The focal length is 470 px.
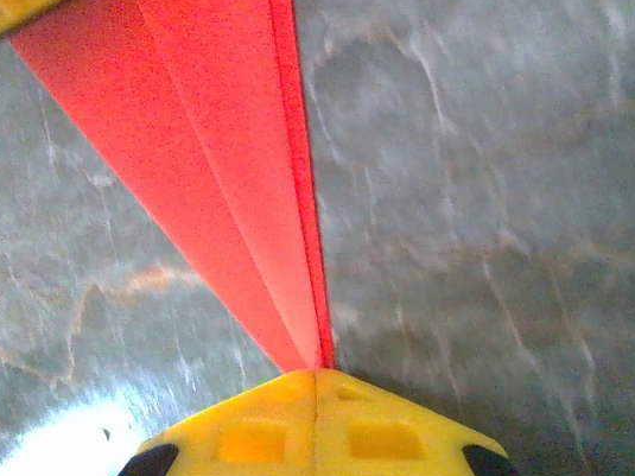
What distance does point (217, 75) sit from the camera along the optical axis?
0.312ft

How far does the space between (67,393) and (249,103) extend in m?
0.13

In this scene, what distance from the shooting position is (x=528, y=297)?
6.9cm

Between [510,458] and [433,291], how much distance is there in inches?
1.15

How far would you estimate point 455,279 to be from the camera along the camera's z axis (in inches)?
2.95

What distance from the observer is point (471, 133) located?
6.9 centimetres

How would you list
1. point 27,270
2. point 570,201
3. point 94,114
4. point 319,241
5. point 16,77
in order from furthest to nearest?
1. point 27,270
2. point 16,77
3. point 94,114
4. point 319,241
5. point 570,201

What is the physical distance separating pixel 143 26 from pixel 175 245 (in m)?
0.05

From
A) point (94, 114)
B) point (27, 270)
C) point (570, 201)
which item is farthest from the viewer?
point (27, 270)

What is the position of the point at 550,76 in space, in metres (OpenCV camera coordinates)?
(0.032, -0.022, 0.062)

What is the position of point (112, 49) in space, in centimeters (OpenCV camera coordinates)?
(-5.1, -4.7, 11.2)

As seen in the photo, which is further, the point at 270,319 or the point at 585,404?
the point at 270,319

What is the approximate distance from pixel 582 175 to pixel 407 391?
47mm

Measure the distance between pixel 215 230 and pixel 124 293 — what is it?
0.04 metres

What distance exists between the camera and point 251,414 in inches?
2.88

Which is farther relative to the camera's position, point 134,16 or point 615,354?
point 134,16

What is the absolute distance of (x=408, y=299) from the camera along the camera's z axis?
8.1cm

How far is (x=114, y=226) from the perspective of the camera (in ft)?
0.42

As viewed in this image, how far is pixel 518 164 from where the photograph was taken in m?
0.07

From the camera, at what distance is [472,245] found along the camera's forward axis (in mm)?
72

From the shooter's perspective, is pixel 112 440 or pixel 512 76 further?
pixel 112 440

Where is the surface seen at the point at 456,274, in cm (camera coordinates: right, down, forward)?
(2.2, 0.6, 7.5)
